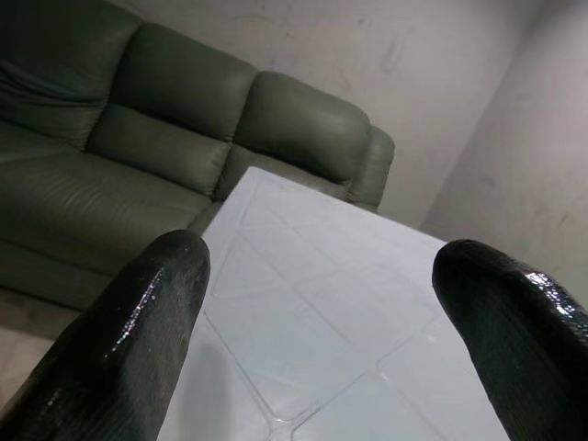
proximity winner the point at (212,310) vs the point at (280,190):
the point at (212,310)
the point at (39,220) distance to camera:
0.871 metres
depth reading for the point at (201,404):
0.200 metres
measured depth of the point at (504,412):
0.076 metres
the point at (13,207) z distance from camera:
0.859 metres
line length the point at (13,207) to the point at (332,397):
0.935 metres
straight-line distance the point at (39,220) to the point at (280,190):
0.613 metres
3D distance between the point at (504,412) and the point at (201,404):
0.168 metres
